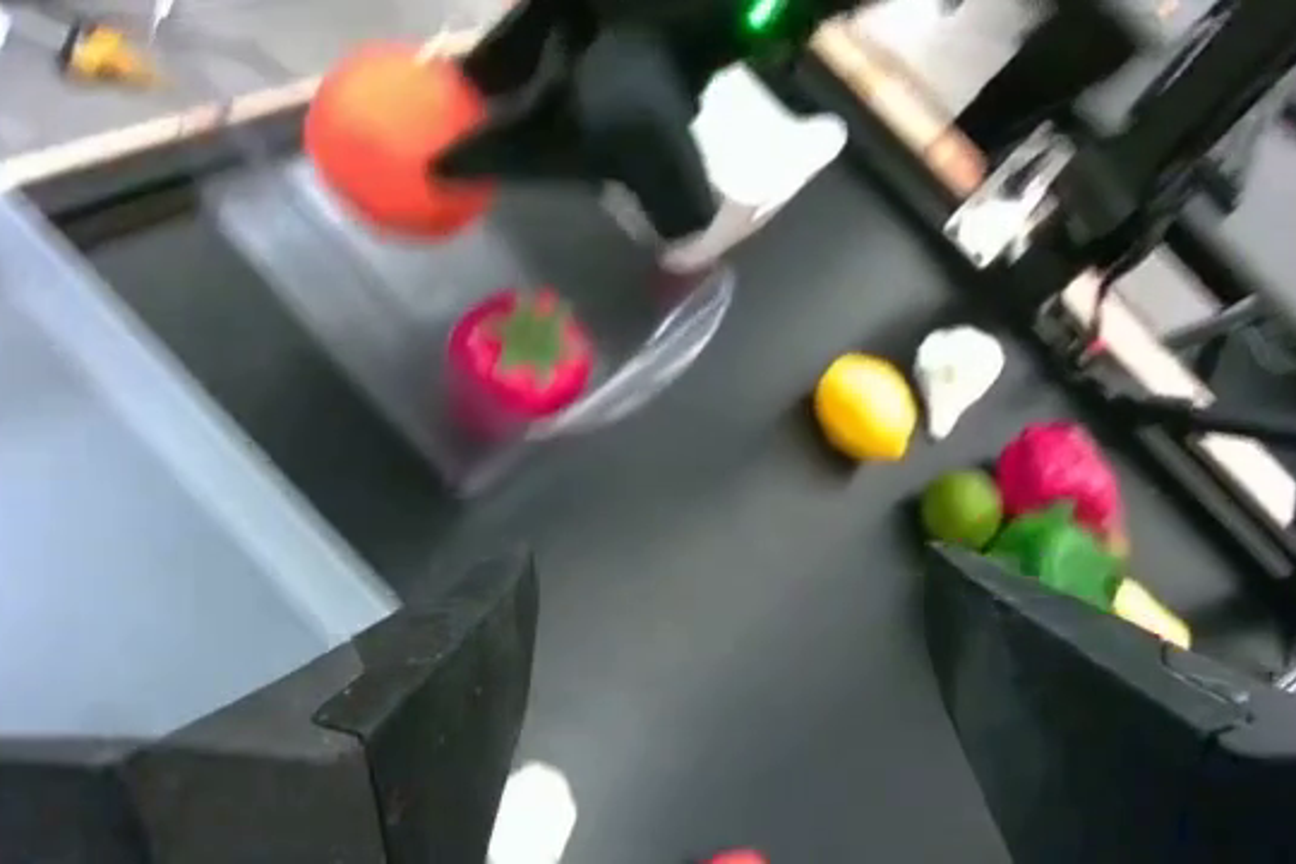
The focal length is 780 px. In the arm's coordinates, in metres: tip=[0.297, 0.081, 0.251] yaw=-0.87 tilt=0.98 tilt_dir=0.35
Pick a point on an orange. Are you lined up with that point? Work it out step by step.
Orange: pixel (397, 104)
Going straight down, the gripper lands at: (395, 786)
Error right in the image ~ -0.063 m
Error up in the image ~ 0.220 m
Image right, in the arm's axes = (cos(yaw), sin(yaw)) = (cos(-0.87), sin(-0.87)) = (0.645, -0.764)
Image up, in the arm's axes = (-sin(yaw), cos(yaw)) = (0.764, 0.645)
Move = error right * image right + error up * image up = -0.063 * (0.645, -0.764) + 0.220 * (0.764, 0.645) = (0.127, 0.190) m
New position = tip + move = (0.297, 0.081) + (0.127, 0.190) = (0.424, 0.271) m
Distance to move = sqrt(0.127**2 + 0.190**2) = 0.229 m
Lined up (within 0.02 m)? 0.229 >= 0.02, so no
